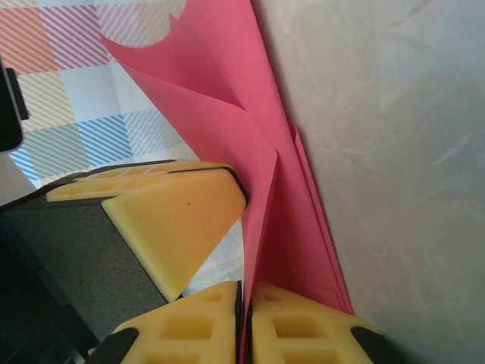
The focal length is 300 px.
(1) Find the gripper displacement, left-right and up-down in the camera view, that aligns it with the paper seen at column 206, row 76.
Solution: 13 millimetres left, 60 millimetres up.
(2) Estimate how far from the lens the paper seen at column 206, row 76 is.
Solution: 101 millimetres.
